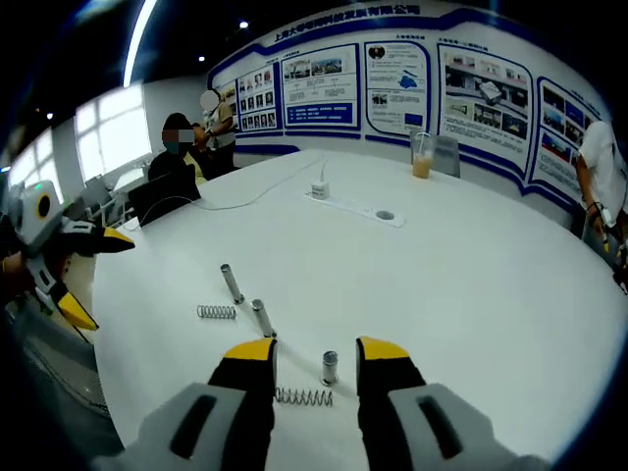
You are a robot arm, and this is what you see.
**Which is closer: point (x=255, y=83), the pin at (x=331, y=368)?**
The pin at (x=331, y=368) is closer to the camera.

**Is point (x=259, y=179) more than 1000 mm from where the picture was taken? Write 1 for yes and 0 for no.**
0

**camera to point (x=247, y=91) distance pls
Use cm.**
It's 261.3 cm away.

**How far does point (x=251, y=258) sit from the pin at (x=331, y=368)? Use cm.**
I'd say 23.3 cm.

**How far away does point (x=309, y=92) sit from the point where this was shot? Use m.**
Roughly 2.078 m.

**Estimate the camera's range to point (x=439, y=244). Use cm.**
I'd say 33.8 cm.

